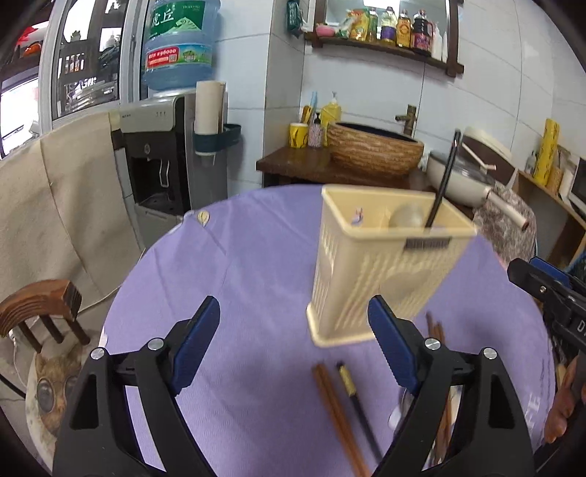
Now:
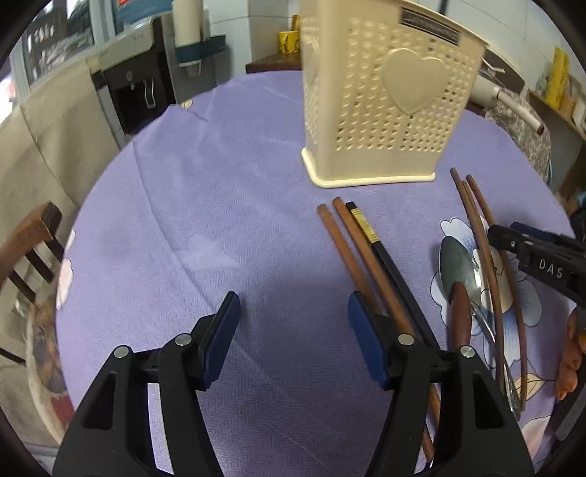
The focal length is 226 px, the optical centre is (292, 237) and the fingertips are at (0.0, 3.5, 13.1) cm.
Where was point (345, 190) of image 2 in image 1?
[338, 349]
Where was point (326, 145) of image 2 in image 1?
[328, 322]
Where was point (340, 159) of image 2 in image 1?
[336, 332]
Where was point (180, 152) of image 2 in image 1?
[204, 286]
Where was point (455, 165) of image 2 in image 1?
[432, 307]
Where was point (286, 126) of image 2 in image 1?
[296, 273]
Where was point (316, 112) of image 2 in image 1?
[323, 301]
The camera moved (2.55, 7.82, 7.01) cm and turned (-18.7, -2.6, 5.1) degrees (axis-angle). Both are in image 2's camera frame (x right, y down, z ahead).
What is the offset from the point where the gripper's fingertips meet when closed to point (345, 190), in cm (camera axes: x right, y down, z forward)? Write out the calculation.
In image 1: (338, 349)
Lens distortion: too large to triangulate
Estimated depth ≈ 17.9 cm
Right of the camera ≈ 4.4 cm
Down from the camera ≈ -3.8 cm
From the fingertips = (right, down, depth) - fingertips = (4.4, -3.8, 17.9) - (0.0, 3.5, 13.1) = (4.4, -7.3, 4.8) cm
Between the fingers? no
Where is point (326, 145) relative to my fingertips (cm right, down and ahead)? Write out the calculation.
In image 1: (328, 322)
Lens distortion: too large to triangulate
Estimated depth ≈ 15.1 cm
Right of the camera ≈ 2.4 cm
Down from the camera ≈ -6.6 cm
From the fingertips = (right, down, depth) - fingertips = (2.4, -6.6, 15.1) - (0.0, 3.5, 13.1) = (2.4, -10.1, 2.0) cm
Between the fingers? no
